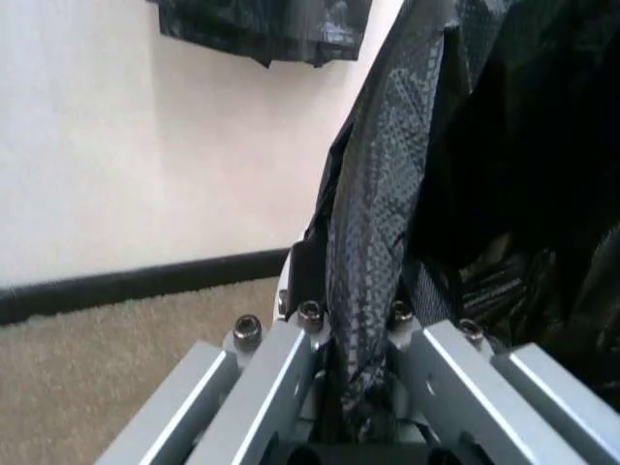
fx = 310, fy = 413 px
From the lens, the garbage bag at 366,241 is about 8.6 cm away.
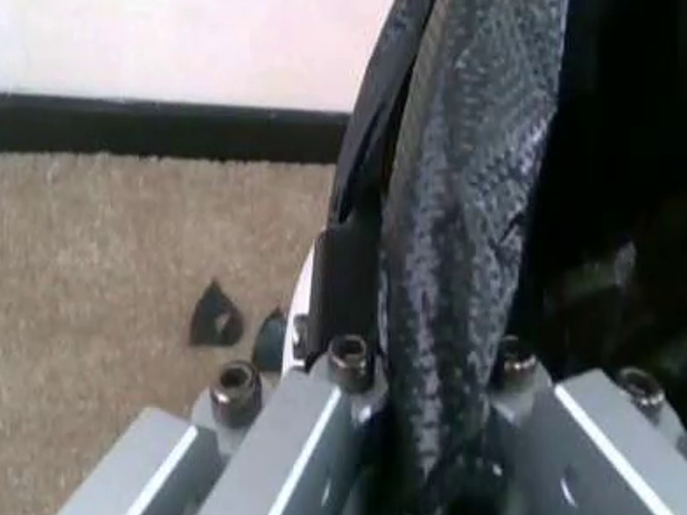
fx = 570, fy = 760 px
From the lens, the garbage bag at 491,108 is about 8.9 cm away.
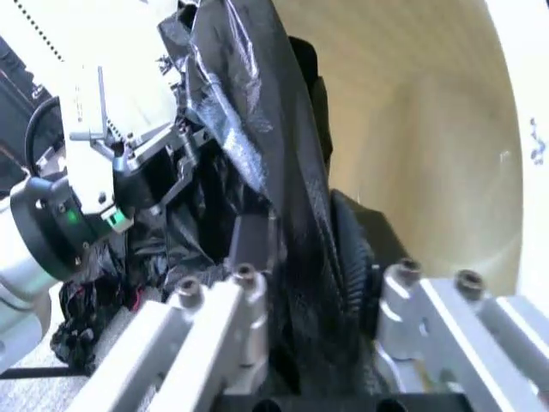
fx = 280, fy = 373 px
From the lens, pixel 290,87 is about 11.6 cm away.
